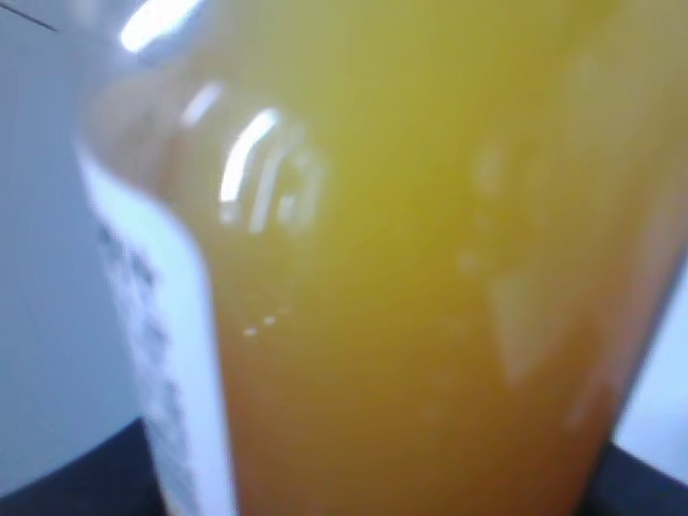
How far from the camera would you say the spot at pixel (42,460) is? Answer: 31.6 cm
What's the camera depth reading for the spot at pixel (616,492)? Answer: 6.5 cm
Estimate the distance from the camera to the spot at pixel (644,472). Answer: 7.1 cm
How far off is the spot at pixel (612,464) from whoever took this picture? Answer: 7.3 cm
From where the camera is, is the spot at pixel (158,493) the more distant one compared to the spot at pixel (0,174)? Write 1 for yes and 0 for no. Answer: 0
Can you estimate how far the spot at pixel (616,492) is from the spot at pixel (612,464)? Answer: 0.8 cm
